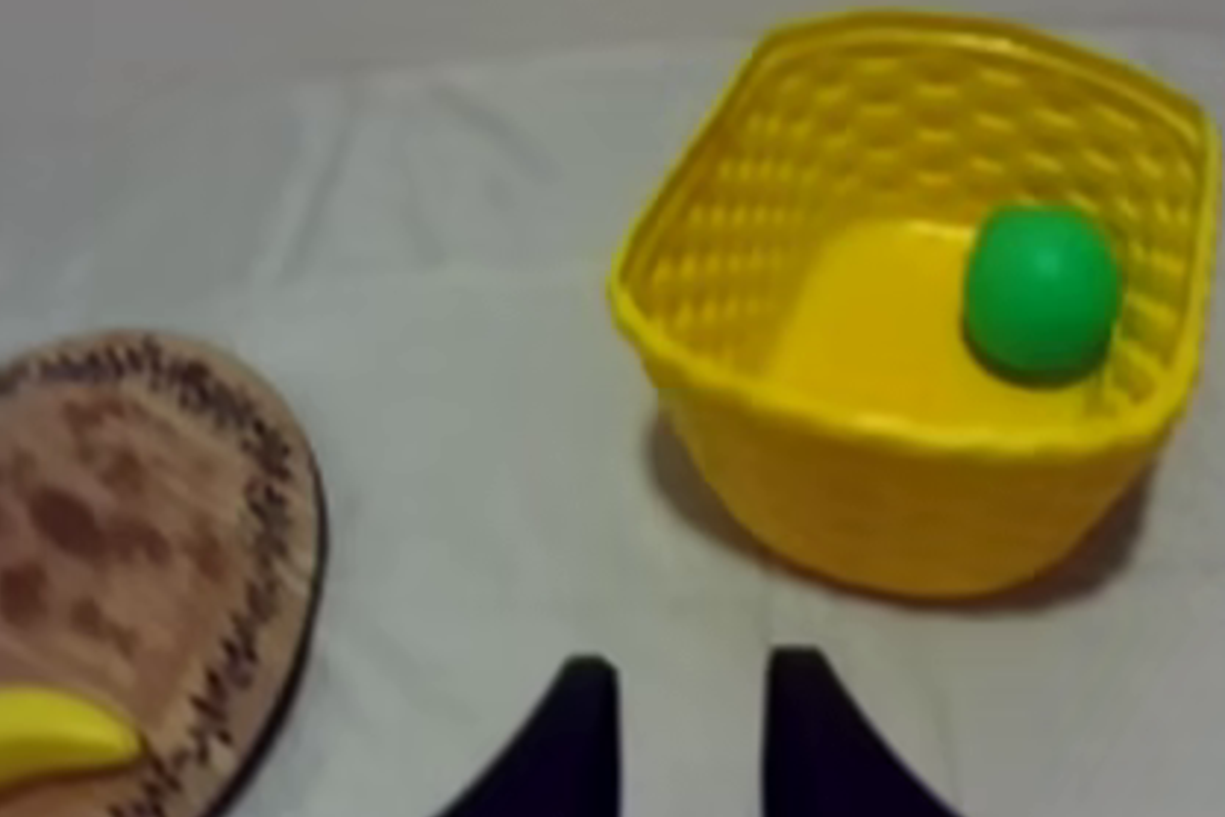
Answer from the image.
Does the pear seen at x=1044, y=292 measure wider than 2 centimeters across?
yes
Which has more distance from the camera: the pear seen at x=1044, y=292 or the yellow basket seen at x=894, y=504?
the pear
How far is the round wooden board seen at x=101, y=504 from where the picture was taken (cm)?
The camera is 43 centimeters from the round wooden board seen at x=101, y=504.
